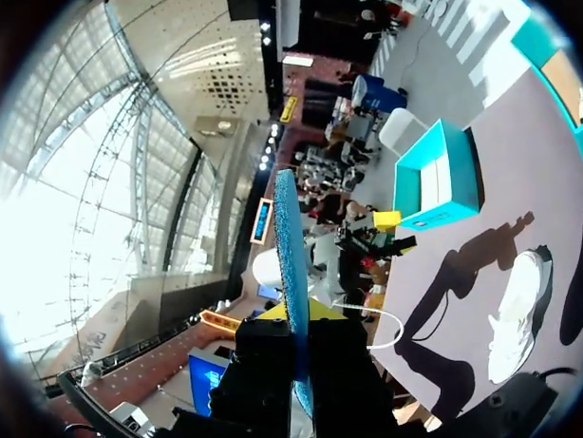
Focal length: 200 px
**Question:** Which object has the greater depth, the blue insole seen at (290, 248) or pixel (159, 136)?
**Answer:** Pixel (159, 136).

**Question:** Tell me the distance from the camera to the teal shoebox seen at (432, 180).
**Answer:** 0.68 metres.

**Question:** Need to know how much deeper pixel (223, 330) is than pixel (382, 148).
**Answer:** 0.89 metres.

